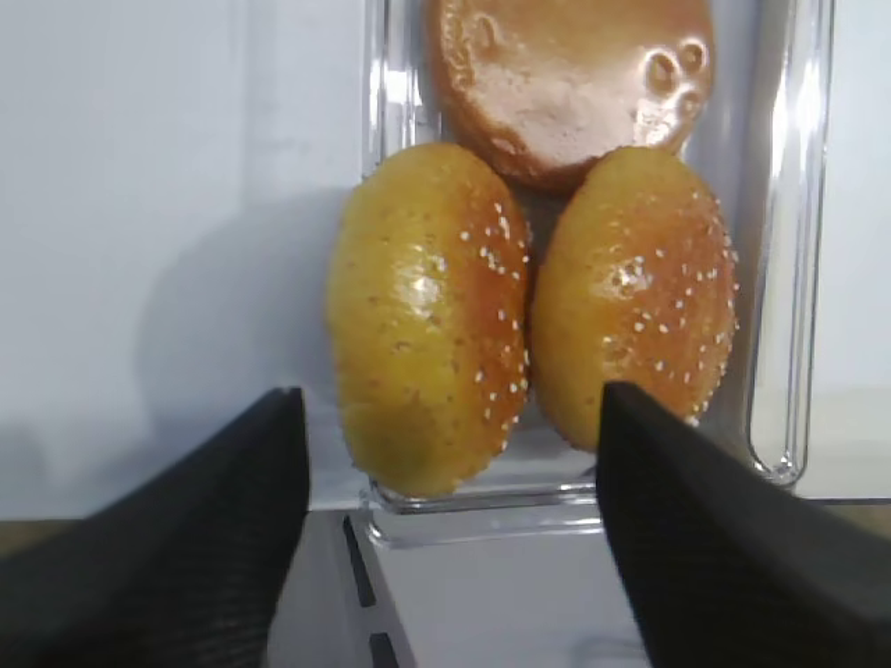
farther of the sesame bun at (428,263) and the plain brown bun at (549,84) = the plain brown bun
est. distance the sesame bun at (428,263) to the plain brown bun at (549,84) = 9.6 cm
